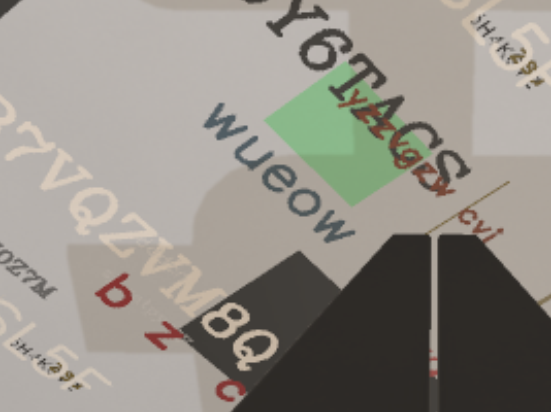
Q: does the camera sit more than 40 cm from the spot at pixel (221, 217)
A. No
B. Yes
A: A
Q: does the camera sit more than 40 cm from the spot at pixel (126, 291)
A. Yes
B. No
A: B
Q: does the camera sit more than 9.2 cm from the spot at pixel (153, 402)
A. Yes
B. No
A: A
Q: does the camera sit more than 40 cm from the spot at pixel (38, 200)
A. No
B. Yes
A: A
